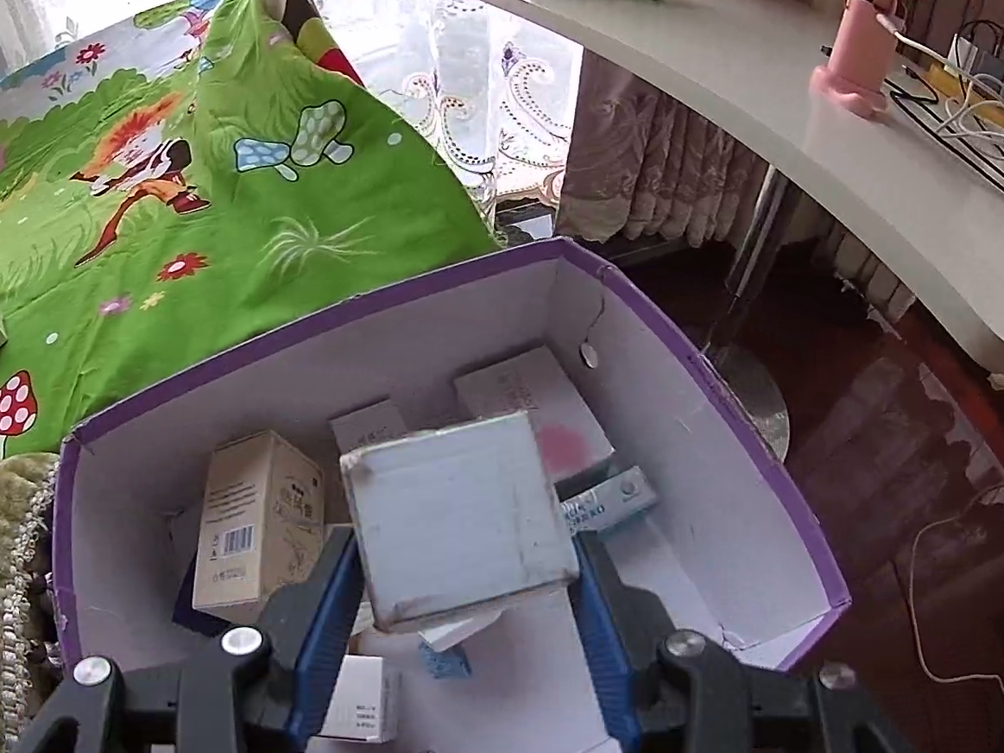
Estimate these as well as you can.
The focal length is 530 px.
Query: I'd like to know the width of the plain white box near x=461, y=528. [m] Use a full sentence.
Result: The physical width of the plain white box near x=461, y=528 comes out to 0.044 meters.
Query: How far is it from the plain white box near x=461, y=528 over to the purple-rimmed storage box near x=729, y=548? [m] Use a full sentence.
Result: The estimated distance from the purple-rimmed storage box near x=729, y=548 to the plain white box near x=461, y=528 is 0.199 meters.
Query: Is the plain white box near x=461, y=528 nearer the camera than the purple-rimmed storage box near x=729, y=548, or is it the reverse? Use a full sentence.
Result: From the camera's viewpoint, the closer of the plain white box near x=461, y=528 and the purple-rimmed storage box near x=729, y=548 is the plain white box.
